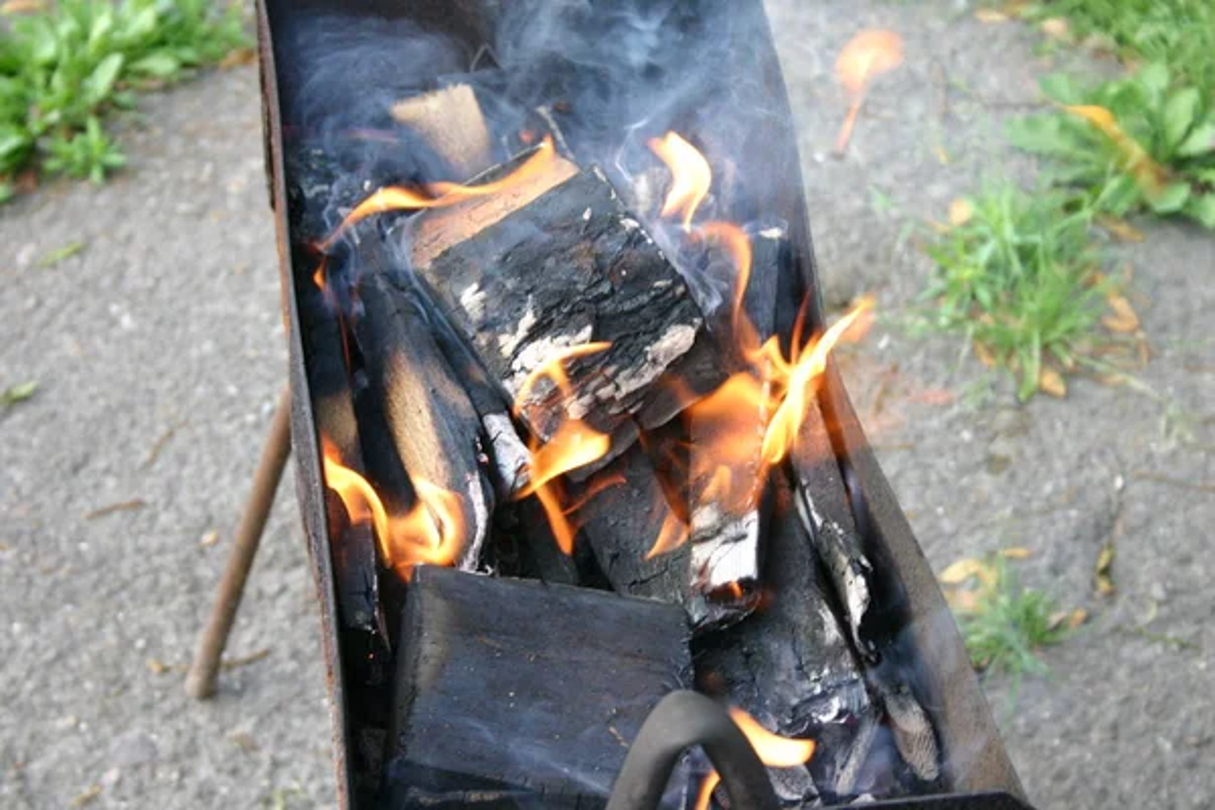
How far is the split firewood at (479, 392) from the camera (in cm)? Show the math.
Edge pixels: (433, 308), (513, 499)
Physical size ≈ 28.2 cm
Size in the image = √((513 - 433)² + (499 - 308)²) = 207 px
Focal length ≈ 1340 px
Depth = focal length × physical size / size in the image = 1340 × 28.2 / 207 = 182.6 cm
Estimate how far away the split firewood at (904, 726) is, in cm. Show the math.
Edge pixels: (896, 687), (928, 782)
Physical size ≈ 11.9 cm
Size in the image = √((928 - 896)² + (782 - 687)²) = 100 px
Depth = focal length × physical size / size in the image = 1340 × 11.9 / 100 = 159.5 cm
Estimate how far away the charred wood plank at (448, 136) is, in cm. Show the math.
Edge pixels: (434, 90), (462, 179)
Physical size ≈ 15.4 cm
Size in the image = √((462 - 434)² + (179 - 90)²) = 93 px
Depth = focal length × physical size / size in the image = 1340 × 15.4 / 93 = 221.9 cm
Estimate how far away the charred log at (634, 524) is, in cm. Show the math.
Edge pixels: (619, 458), (681, 604)
Physical size ≈ 21.2 cm
Size in the image = √((681 - 619)² + (604 - 458)²) = 159 px
Depth = focal length × physical size / size in the image = 1340 × 21.2 / 159 = 178.7 cm
